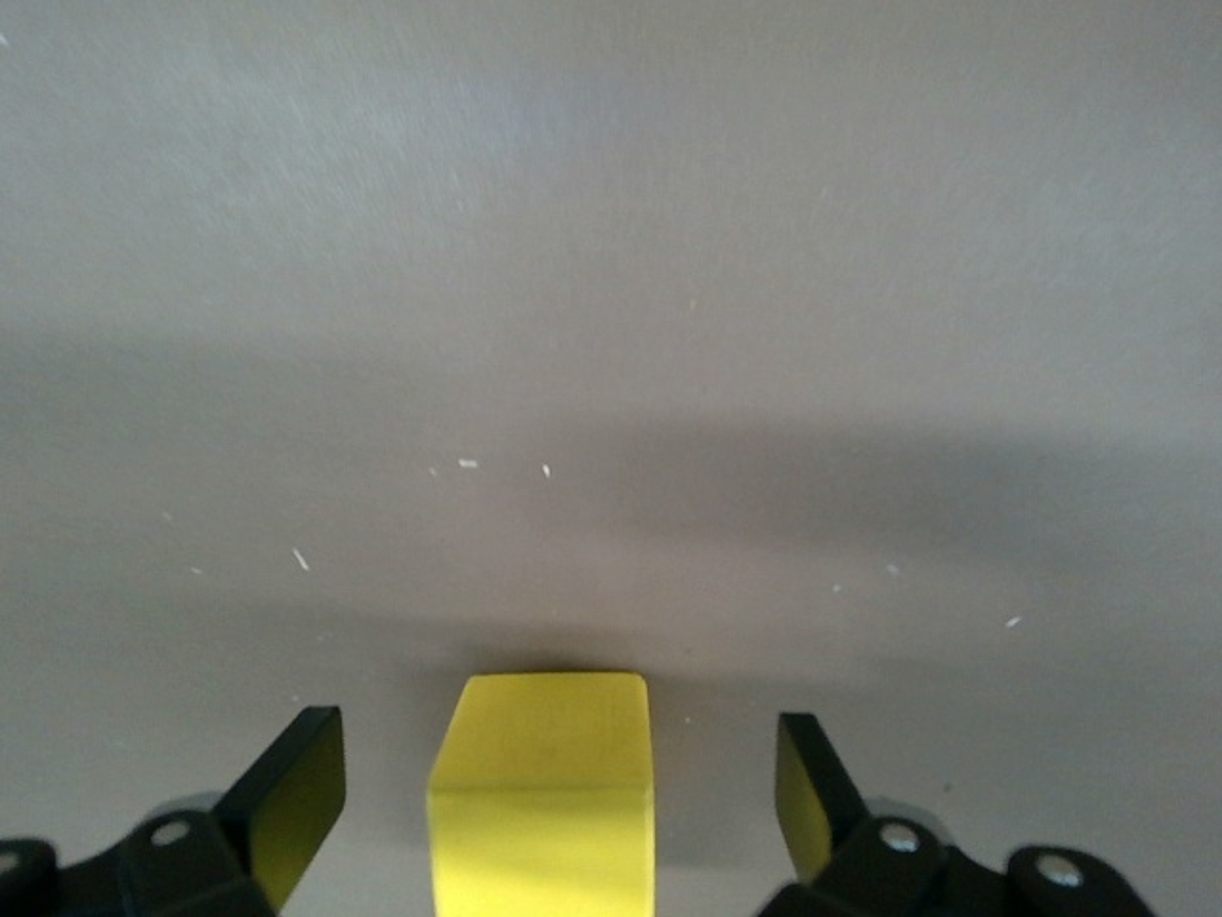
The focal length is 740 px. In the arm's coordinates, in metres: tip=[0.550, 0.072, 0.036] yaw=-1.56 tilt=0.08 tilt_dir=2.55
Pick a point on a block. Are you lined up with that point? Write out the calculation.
Block: at (541, 784)
Spot straight below the gripper: (581, 649)
Error right in the picture ≈ -0.005 m
Error up in the picture ≈ -0.012 m
Picture right, in the arm's axes = (cos(yaw), sin(yaw)) = (cos(-1.56), sin(-1.56)) = (0.011, -1.000)
Picture up, in the arm's axes = (-sin(yaw), cos(yaw)) = (1.000, 0.011)
Move = error right × picture right + error up × picture up = -0.005 × (0.011, -1.000) + (-0.012) × (1.000, 0.011) = (-0.012, 0.005) m
Goal = tip + move = (0.550, 0.072) + (-0.012, 0.005) = (0.538, 0.077) m
Distance to move = √((-0.012)² + 0.005²) = 0.013 m
Lined up (within 0.02 m)? 0.013 < 0.02, so yes
